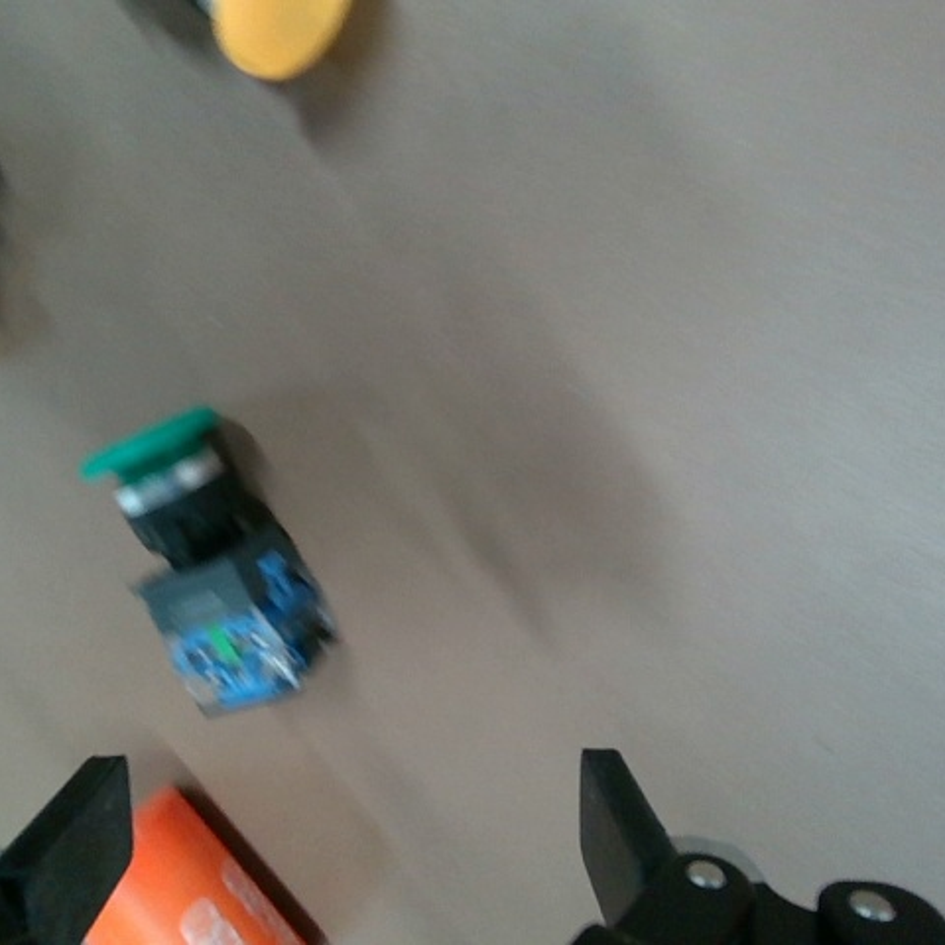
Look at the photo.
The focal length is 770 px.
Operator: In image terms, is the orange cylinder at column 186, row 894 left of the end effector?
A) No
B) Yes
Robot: B
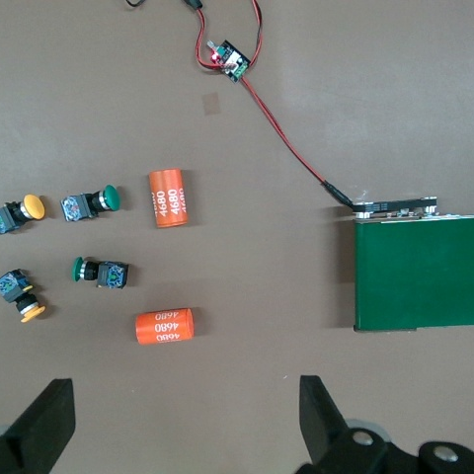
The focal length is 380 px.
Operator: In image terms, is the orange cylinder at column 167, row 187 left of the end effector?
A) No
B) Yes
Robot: B
